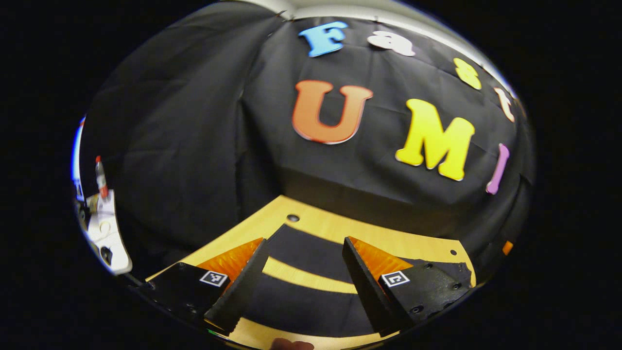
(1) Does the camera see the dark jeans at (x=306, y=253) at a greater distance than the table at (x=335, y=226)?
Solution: no
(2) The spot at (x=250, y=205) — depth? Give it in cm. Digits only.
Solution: 86.0
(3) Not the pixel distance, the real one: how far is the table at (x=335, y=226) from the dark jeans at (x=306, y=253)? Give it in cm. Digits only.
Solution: 21.7
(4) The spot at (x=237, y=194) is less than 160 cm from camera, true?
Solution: yes
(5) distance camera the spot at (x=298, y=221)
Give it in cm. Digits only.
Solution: 58.2
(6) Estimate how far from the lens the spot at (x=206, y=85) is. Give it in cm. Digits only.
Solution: 47.1
